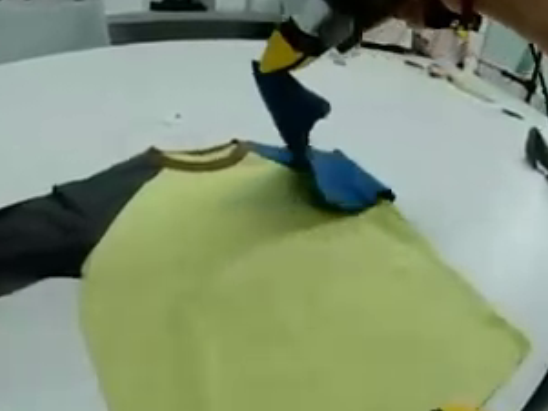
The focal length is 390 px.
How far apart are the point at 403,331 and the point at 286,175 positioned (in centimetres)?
24.1

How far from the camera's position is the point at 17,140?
468 millimetres

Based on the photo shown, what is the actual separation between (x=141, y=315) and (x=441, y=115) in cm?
88.5

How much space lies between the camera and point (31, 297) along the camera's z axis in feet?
0.857

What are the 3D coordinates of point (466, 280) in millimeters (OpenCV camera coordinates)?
(218, 76, 386)

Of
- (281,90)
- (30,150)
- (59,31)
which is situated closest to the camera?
(281,90)

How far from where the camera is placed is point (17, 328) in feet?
0.767

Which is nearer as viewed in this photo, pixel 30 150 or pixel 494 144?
pixel 30 150

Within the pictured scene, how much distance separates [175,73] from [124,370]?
2.289ft

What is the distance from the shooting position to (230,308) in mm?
295

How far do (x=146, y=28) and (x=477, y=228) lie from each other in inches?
98.79

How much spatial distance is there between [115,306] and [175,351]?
63mm

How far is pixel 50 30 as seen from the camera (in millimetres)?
933

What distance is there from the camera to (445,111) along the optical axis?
3.115ft

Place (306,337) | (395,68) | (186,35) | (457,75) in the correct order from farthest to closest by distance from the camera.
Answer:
(186,35)
(457,75)
(395,68)
(306,337)

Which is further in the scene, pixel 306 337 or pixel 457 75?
pixel 457 75

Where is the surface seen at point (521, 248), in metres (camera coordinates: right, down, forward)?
(0.362, 0.048, 0.471)

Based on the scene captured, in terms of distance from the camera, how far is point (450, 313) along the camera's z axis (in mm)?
337

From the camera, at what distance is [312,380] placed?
25.5cm

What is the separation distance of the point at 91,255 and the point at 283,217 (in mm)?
195

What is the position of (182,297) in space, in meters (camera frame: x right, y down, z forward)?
(-0.071, 0.073, 0.294)

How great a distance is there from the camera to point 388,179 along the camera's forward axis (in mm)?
539

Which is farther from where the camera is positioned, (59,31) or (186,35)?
(186,35)
